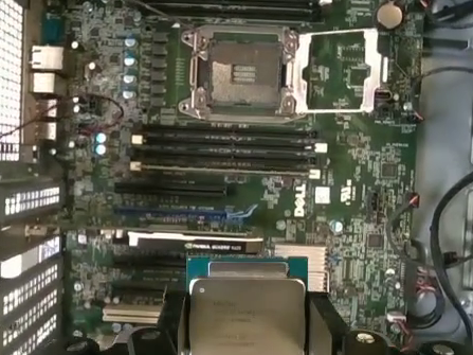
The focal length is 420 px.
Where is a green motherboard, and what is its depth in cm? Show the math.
Location: (246, 120)
Opposite edges: (69, 146), (414, 154)
Span in pixels = sqrt((414 - 69)**2 + (154 - 146)**2) = 345 px
True span ~ 27.9 cm
Distance = focal length * true span / span in pixels = 420 * 27.9 / 345 = 34.0 cm
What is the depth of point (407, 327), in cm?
34.2
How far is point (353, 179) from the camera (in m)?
0.34
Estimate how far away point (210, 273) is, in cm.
15.7
